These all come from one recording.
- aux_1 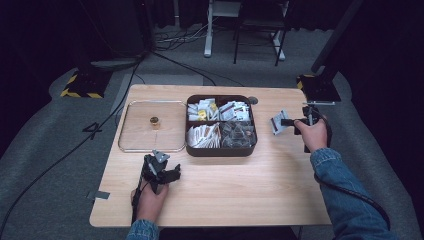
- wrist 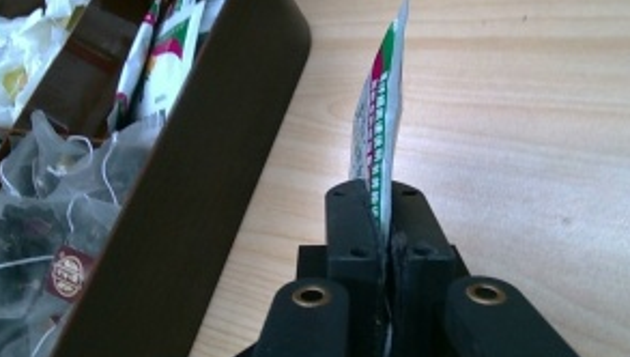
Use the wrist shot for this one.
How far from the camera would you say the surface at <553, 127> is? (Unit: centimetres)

17.9 cm

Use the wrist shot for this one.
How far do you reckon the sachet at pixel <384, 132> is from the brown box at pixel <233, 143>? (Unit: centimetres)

13.1 cm

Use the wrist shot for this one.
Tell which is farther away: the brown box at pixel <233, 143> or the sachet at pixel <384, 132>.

The brown box

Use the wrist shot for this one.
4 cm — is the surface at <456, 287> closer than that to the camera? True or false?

False

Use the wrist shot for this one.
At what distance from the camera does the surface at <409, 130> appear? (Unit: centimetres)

20.7 cm

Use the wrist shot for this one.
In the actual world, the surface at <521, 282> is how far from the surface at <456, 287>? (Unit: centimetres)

10.4 cm

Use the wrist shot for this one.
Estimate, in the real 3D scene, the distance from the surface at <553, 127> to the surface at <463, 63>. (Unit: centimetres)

5.2 cm

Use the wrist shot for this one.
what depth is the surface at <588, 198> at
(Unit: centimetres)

16.2 cm

